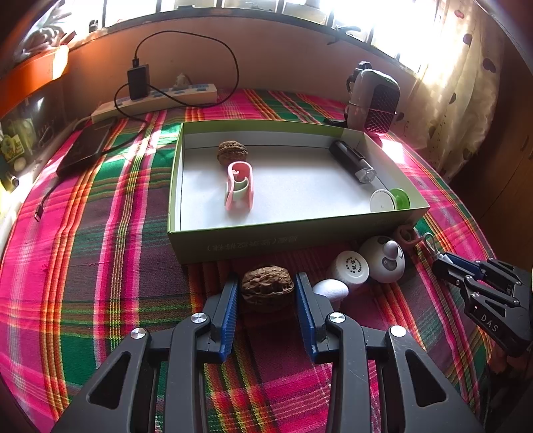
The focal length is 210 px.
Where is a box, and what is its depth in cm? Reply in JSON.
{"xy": [308, 202], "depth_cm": 18.5}
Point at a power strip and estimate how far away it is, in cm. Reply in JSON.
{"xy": [197, 94], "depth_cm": 30.0}
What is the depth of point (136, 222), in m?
0.144
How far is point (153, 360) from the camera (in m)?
0.061
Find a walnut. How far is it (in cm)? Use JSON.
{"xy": [267, 287], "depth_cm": 10.5}
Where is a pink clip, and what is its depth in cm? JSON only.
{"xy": [239, 187], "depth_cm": 16.8}
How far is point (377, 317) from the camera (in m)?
0.125
